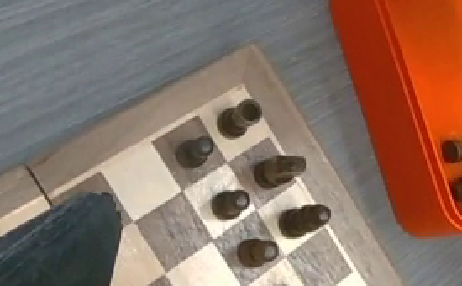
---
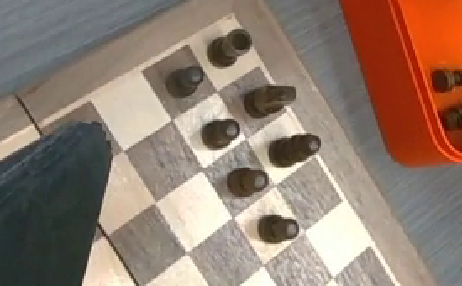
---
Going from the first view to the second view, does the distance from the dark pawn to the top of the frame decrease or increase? decrease
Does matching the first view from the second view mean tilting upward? yes
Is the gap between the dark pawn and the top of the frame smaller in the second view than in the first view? yes
